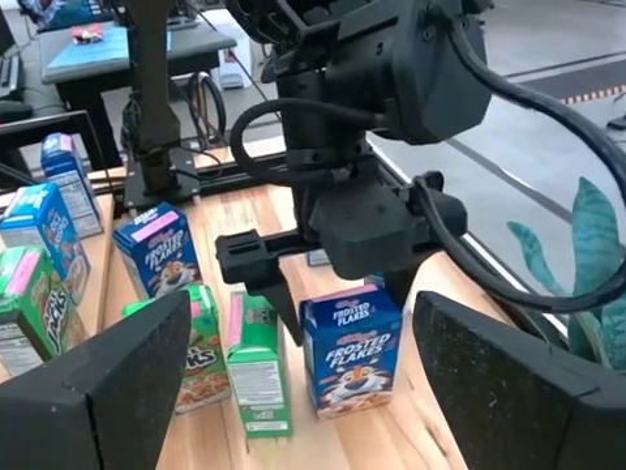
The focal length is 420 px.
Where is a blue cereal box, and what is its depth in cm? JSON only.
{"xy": [351, 320], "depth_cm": 32.5}
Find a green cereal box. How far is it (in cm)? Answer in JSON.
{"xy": [205, 387], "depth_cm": 39.8}
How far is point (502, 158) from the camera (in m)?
2.470
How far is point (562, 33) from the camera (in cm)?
427.2
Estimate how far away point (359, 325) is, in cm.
32.4
